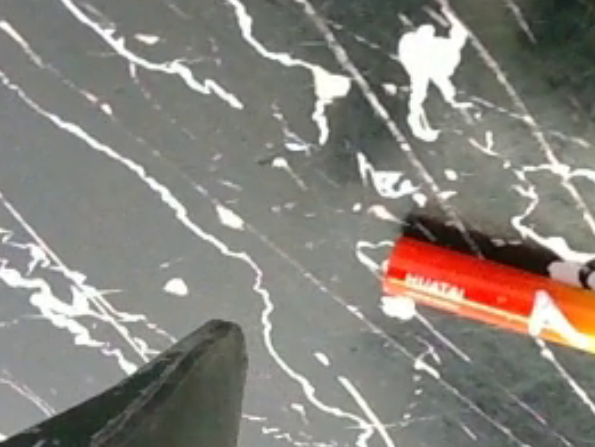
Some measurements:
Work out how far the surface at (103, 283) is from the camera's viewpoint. 8.0 in
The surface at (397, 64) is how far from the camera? 5.4 in
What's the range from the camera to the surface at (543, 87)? 5.1 in
